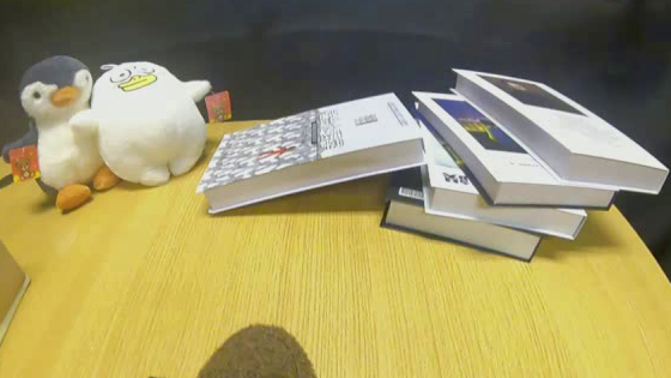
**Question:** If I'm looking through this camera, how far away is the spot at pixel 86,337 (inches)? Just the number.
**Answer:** 10.7

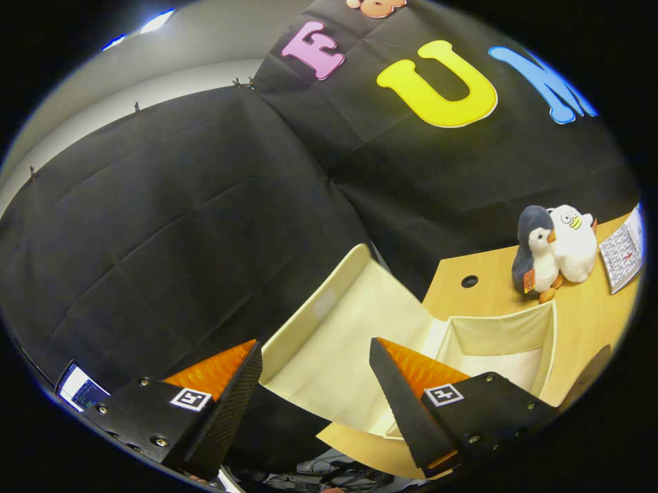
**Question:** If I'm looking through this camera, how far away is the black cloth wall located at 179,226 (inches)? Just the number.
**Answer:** 22.7

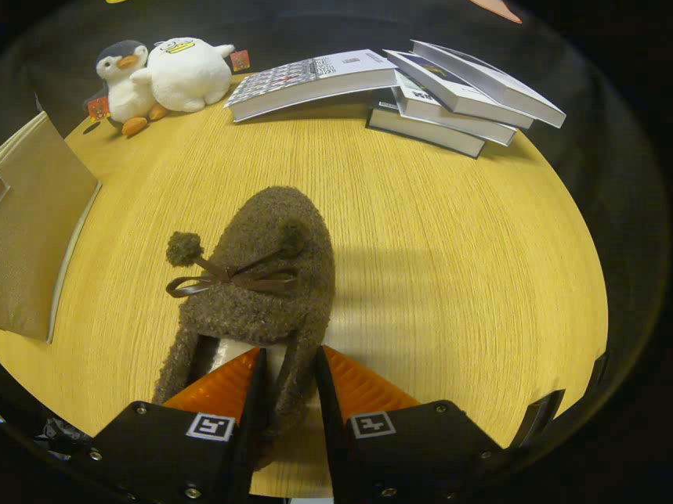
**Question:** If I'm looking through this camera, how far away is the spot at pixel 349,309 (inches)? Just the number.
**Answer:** 7.6

